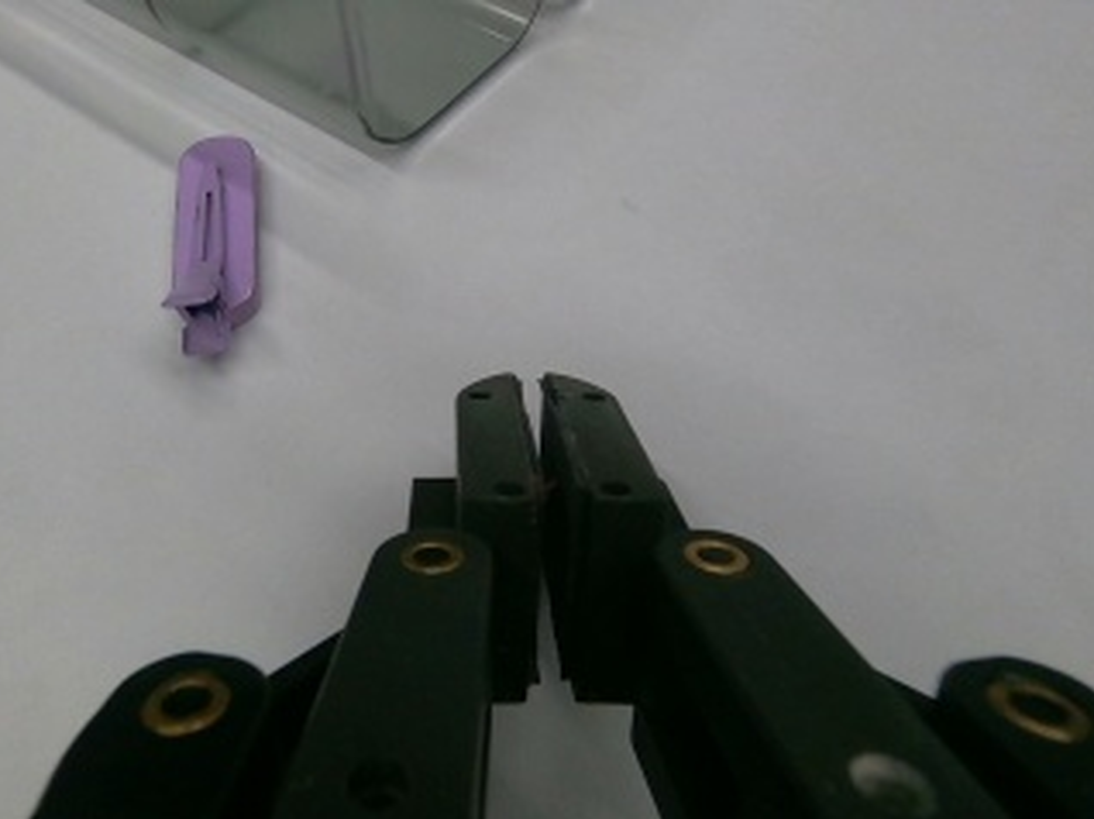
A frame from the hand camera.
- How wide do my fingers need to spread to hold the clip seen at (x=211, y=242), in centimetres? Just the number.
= 1.6
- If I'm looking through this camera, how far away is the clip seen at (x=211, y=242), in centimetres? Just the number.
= 13.5
